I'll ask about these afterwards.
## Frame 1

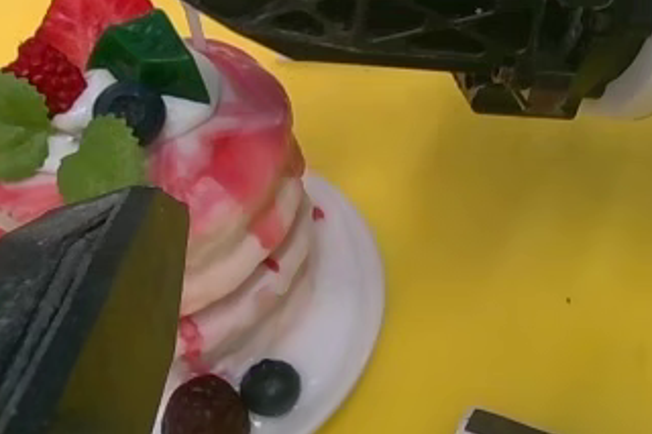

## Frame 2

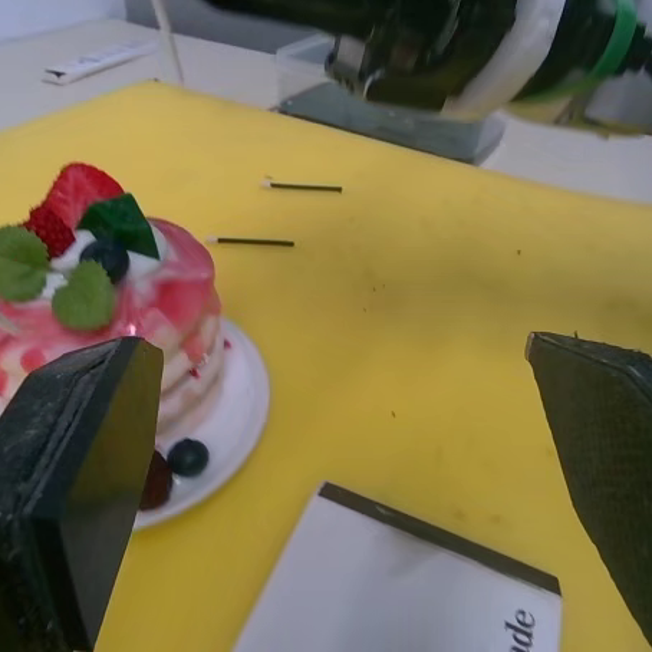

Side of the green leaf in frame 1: left.
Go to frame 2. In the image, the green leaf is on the left.
